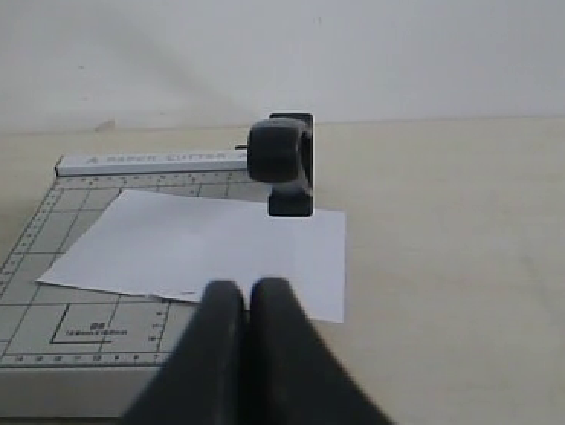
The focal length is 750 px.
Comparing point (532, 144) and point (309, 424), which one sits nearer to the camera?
point (309, 424)

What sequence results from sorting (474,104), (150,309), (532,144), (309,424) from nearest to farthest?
1. (309,424)
2. (150,309)
3. (532,144)
4. (474,104)

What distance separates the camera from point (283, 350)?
95mm

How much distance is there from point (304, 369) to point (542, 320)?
1.302ft

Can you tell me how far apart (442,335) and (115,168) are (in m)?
0.270

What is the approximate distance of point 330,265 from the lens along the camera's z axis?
47.2 centimetres

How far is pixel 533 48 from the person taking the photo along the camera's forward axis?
662 millimetres

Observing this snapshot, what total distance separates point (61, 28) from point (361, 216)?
335mm

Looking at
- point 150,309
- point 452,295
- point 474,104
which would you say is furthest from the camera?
point 474,104

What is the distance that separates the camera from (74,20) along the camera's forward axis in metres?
0.674

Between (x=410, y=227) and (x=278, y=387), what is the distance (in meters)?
0.472

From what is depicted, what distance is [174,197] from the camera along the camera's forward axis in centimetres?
52.6

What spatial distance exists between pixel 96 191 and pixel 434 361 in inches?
10.40

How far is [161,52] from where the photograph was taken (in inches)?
27.03

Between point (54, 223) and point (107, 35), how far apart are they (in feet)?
0.793

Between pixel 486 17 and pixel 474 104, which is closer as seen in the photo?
pixel 486 17

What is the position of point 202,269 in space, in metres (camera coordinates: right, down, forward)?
(-0.048, 0.034, 0.452)

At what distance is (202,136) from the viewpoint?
70.8 cm

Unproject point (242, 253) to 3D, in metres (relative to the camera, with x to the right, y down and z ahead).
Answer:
(-0.025, 0.025, 0.465)

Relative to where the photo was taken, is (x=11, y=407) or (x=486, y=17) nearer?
(x=11, y=407)

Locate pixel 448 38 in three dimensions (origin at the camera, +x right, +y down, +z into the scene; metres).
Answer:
(0.147, -0.154, 0.662)

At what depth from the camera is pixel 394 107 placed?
0.703 m

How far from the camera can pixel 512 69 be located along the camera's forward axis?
67.5cm
